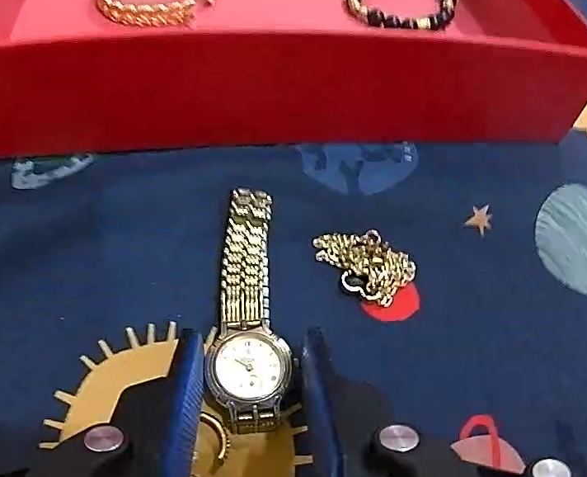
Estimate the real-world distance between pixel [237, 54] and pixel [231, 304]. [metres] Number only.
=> 0.071
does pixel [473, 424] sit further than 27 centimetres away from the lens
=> no
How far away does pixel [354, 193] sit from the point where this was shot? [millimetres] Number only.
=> 168
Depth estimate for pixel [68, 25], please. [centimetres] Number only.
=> 19.9
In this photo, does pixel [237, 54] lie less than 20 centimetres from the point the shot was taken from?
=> yes
